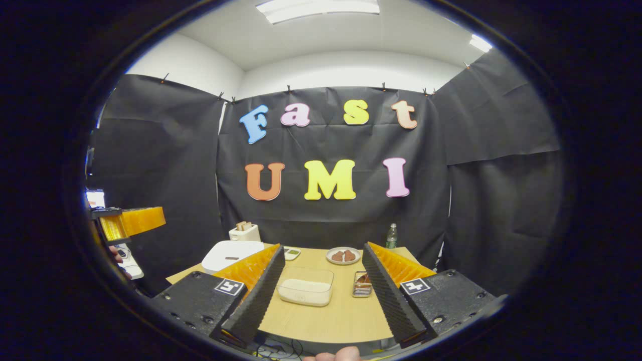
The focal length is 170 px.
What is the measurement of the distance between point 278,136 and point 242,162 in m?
0.37

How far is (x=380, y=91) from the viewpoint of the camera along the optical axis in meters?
1.18

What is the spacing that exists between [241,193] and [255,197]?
12.6 centimetres

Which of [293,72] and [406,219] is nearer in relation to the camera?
[406,219]

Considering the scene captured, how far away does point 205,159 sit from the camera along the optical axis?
925 mm

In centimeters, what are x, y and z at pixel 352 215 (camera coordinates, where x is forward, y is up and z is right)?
(106.7, -24.3, 20.3)

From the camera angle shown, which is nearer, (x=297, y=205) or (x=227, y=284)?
(x=227, y=284)

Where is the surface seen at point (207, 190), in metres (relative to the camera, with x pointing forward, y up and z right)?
(0.931, -0.052, -0.806)

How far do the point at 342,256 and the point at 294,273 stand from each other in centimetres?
35.1

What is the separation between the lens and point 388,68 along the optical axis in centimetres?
127.0

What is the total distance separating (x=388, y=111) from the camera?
114.6 centimetres

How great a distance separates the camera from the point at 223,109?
1.05 metres

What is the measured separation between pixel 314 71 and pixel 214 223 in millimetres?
1900

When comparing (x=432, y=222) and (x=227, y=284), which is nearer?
(x=227, y=284)

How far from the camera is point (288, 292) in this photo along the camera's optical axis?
1.334 feet

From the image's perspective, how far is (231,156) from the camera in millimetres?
1110

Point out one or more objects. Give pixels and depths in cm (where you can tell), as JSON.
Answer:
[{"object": "lid button", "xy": [231, 258], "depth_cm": 45.2}, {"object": "counter", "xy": [346, 316]}]

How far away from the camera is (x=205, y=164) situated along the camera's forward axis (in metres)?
0.93
